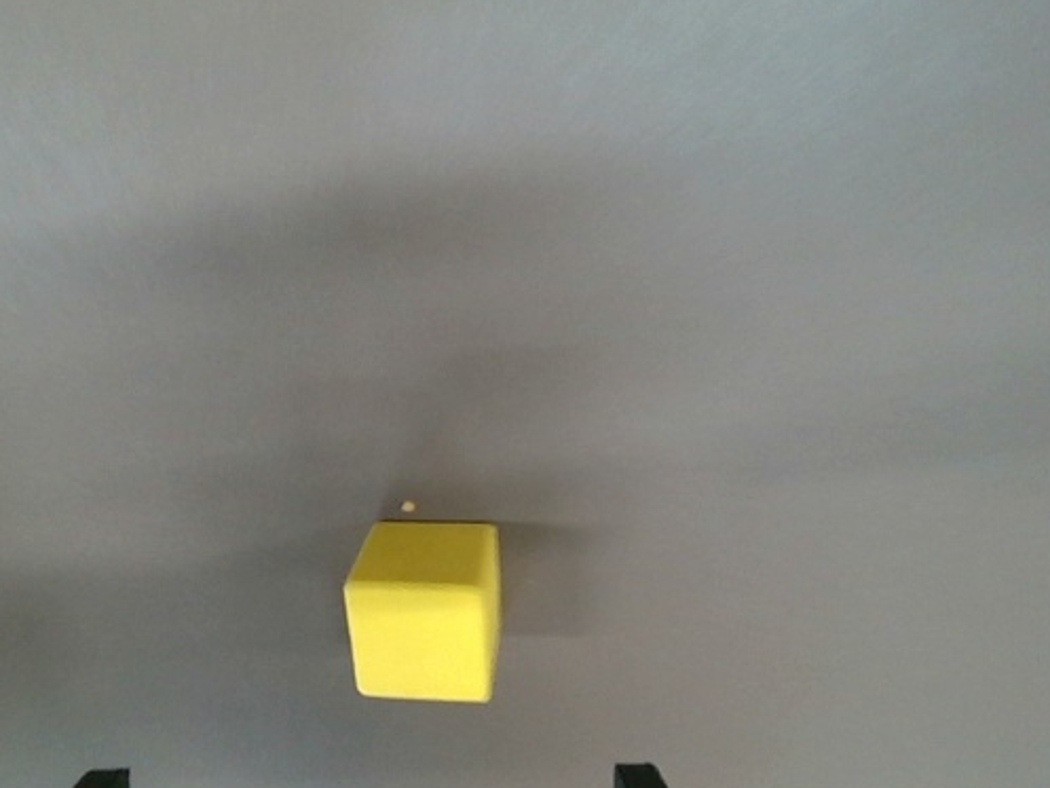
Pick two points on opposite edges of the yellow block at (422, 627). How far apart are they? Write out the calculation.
Actual size: about 6.8 cm
Endpoints: (422, 520), (422, 700)
Size in the image = 700 - 520 = 180 px
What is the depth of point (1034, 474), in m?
0.277
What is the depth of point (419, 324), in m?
0.293
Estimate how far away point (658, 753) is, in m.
0.353
